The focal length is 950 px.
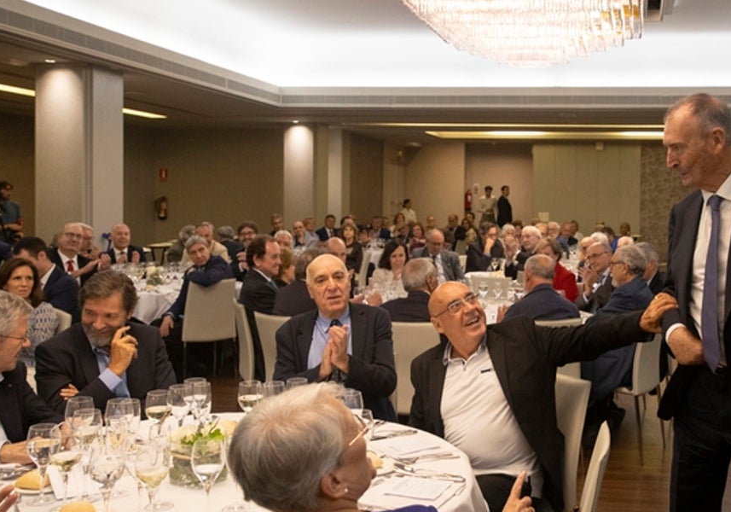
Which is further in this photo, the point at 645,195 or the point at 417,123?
the point at 645,195

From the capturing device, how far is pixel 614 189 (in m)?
23.7

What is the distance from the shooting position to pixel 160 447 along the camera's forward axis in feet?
8.21

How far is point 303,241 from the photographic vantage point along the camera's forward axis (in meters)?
14.9

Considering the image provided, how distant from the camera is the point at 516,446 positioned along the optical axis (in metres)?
3.68

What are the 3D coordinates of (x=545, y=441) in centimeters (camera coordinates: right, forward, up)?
(68, 358, -70)

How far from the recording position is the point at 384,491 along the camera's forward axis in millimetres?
2728

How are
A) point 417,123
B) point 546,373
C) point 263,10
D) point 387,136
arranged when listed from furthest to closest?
point 387,136 → point 417,123 → point 263,10 → point 546,373

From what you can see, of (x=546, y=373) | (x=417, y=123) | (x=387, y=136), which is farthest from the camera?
(x=387, y=136)

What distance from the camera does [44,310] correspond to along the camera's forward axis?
5.30 m

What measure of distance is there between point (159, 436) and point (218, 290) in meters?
5.62

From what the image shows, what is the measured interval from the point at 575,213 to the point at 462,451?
2109cm

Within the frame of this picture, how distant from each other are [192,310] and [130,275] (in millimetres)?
1683

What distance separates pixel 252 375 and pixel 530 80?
10.3 meters

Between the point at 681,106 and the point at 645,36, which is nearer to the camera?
the point at 681,106

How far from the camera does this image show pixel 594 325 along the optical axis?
11.8 ft

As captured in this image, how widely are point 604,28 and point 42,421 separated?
646 cm

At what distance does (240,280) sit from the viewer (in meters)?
10.7

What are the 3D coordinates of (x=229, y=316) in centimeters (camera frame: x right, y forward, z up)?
(-122, 843, -54)

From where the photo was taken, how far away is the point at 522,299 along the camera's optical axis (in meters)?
6.19

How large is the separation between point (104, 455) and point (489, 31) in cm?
686

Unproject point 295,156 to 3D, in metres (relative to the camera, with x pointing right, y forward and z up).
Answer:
(-1.37, 18.54, 1.94)

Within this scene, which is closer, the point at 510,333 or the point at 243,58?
the point at 510,333
